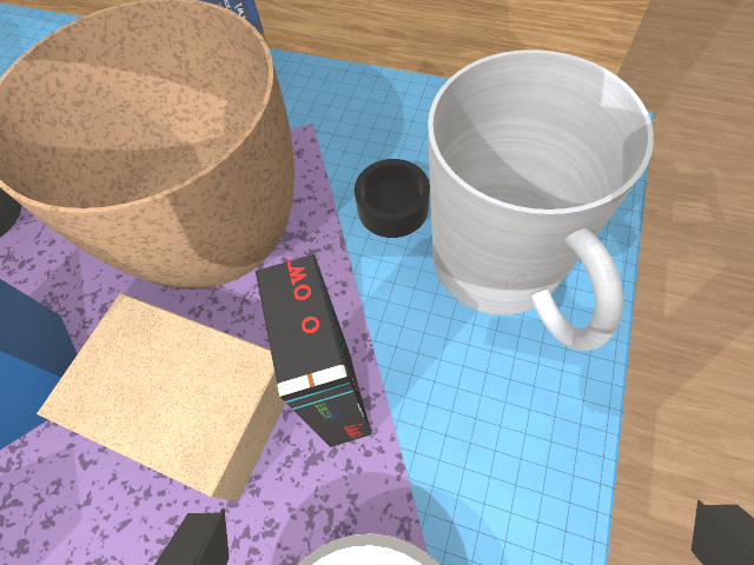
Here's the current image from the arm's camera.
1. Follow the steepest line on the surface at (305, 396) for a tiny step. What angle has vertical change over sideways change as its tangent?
90°
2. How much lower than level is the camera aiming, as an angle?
63°
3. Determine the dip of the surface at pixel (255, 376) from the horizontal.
0°
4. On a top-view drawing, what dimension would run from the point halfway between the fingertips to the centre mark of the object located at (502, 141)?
151 millimetres
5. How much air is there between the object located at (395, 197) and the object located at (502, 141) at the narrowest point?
10 millimetres
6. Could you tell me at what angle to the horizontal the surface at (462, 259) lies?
87°
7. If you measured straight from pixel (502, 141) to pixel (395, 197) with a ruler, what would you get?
76 millimetres
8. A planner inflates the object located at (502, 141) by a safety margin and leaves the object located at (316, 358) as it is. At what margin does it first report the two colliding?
60 millimetres
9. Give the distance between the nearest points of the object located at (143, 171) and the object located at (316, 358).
55 millimetres
